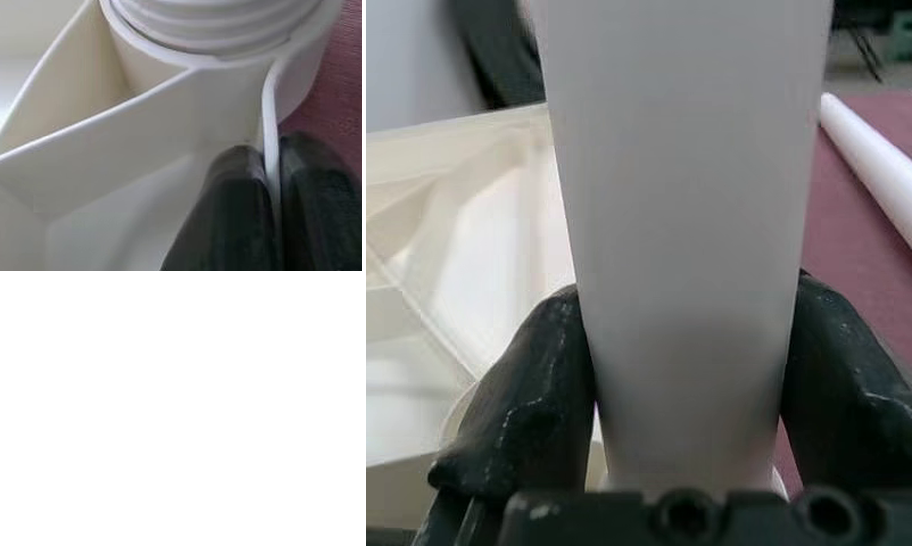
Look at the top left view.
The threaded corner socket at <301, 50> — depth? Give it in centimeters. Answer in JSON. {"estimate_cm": 10.5}
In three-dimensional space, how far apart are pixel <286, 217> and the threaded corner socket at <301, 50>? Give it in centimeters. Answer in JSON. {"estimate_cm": 4.6}
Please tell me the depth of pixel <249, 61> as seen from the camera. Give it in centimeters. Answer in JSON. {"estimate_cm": 10.6}
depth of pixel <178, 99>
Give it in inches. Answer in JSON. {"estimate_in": 4.5}
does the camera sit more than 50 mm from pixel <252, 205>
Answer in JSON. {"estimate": true}
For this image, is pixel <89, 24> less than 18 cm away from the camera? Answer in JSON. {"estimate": true}
